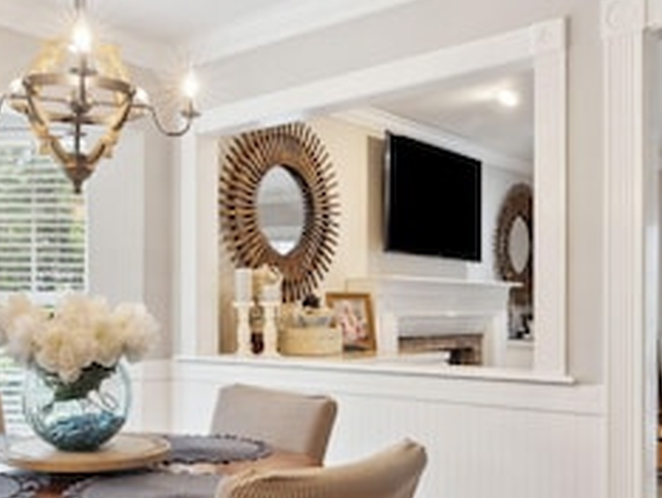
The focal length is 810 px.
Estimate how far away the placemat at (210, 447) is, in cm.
226.8
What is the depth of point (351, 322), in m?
4.480
